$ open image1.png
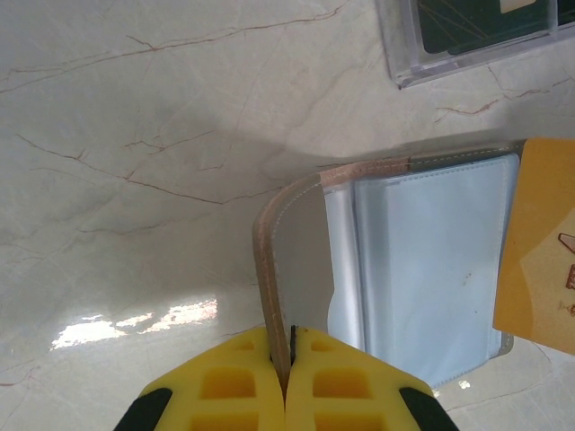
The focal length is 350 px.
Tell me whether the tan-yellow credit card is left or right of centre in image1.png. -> Right.
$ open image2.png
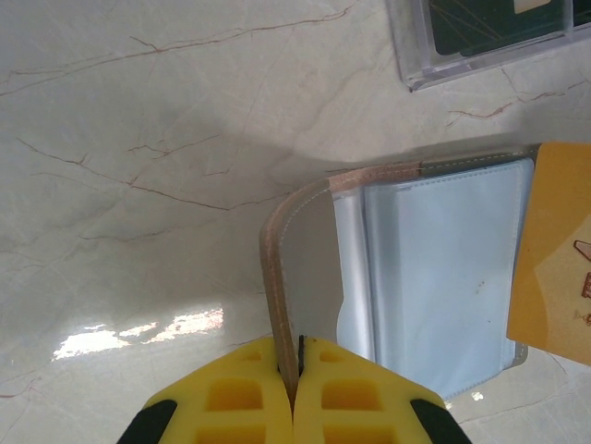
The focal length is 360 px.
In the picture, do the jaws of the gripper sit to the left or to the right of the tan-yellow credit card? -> Left.
